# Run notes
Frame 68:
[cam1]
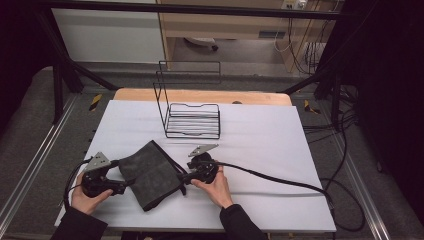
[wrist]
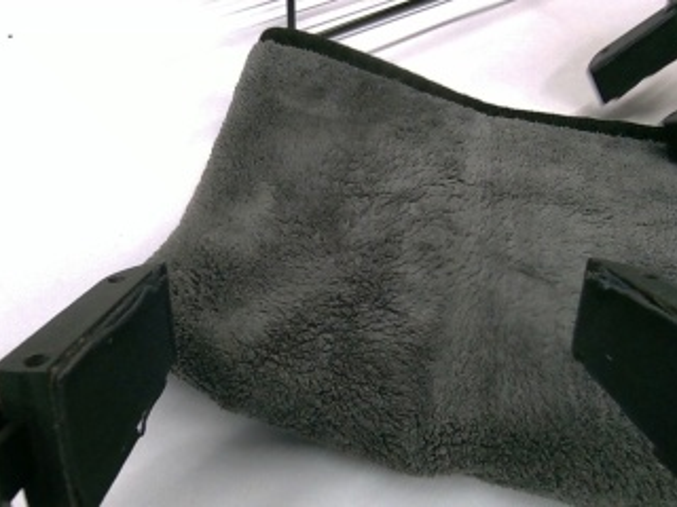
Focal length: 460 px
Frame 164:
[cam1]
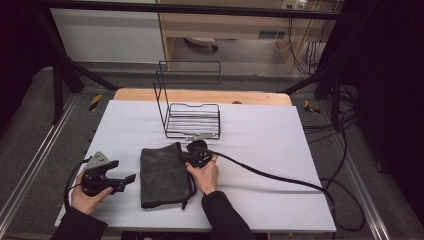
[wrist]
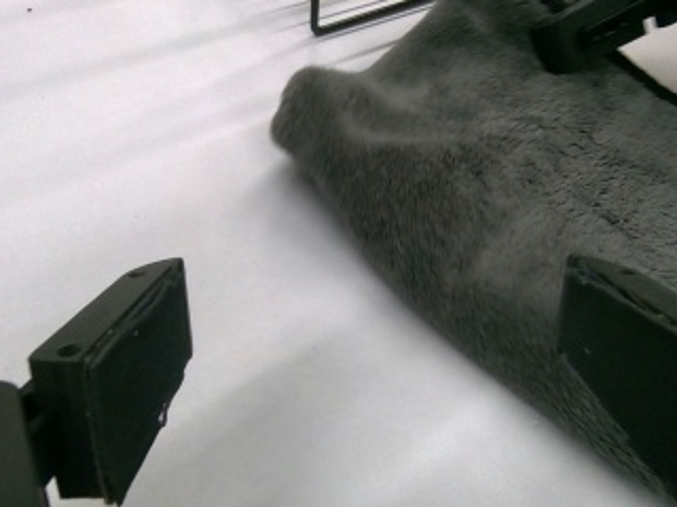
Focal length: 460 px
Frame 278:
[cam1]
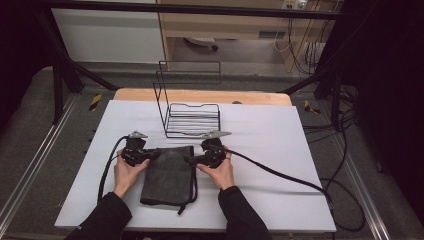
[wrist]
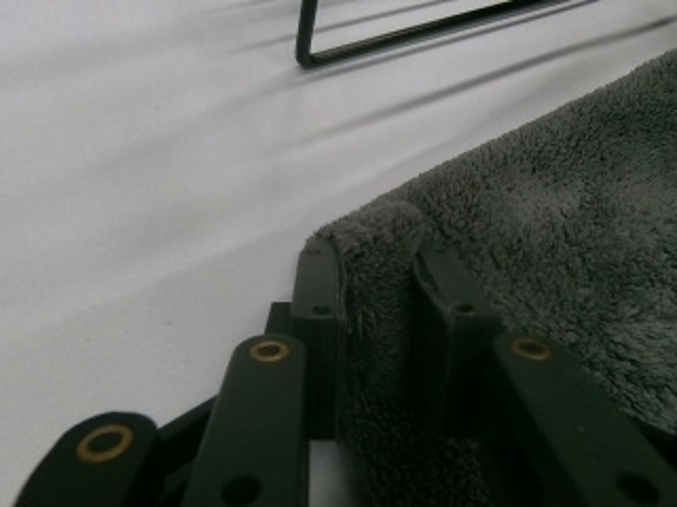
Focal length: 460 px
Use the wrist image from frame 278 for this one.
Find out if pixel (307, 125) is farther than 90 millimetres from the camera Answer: Yes.
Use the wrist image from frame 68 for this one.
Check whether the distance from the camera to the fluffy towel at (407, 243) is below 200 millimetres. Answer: Yes.
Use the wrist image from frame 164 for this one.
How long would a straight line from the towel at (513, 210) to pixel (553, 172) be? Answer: About 28 millimetres.
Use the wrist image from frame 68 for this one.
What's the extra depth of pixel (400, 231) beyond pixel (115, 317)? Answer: About 86 millimetres.
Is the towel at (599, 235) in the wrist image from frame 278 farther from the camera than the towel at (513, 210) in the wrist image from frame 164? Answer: No.
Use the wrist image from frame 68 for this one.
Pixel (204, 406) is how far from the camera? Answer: About 138 millimetres.
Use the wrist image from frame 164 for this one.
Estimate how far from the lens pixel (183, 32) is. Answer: About 239 millimetres.
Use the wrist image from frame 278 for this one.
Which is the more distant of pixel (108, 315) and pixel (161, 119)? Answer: Pixel (161, 119).
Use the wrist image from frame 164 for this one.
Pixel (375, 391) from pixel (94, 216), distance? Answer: About 120 millimetres.
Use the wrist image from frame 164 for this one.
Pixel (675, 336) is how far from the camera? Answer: About 69 millimetres.
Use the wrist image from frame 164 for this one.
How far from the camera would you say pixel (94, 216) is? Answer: About 168 millimetres.
